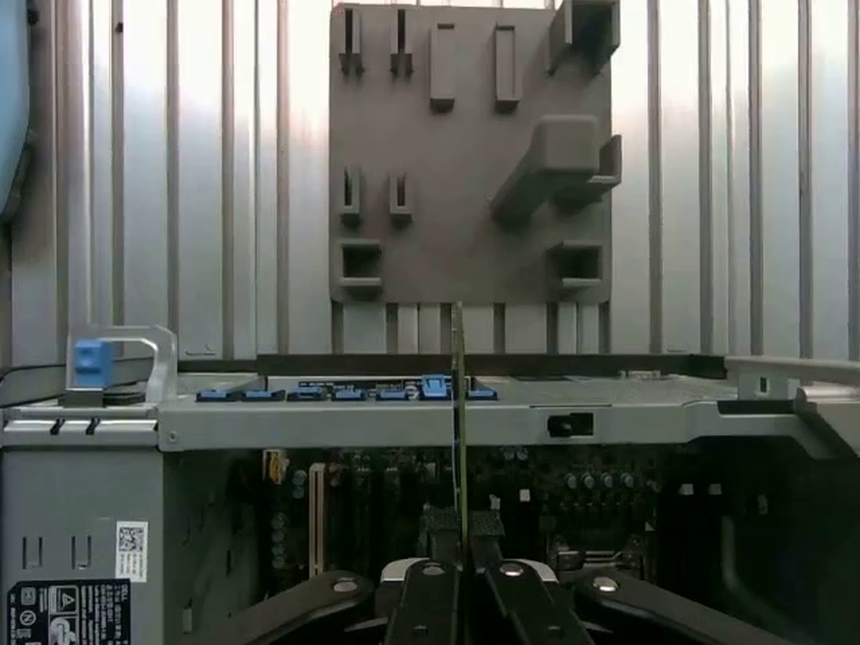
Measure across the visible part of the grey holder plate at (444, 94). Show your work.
True size ~ 20.0 cm
Opposite edges: (331, 151), (620, 151)
Size in pixels = 620 - 331 = 289 px
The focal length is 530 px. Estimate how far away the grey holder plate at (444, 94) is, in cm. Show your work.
Depth = focal length * true size / size in pixels = 530 * 20.0 / 289 = 36.7 cm
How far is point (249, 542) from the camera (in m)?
0.345
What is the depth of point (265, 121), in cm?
38.7
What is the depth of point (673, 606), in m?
0.099
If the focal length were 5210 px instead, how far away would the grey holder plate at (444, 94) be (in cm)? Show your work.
Depth = focal length * true size / size in pixels = 5210 * 20.0 / 289 = 360.6 cm
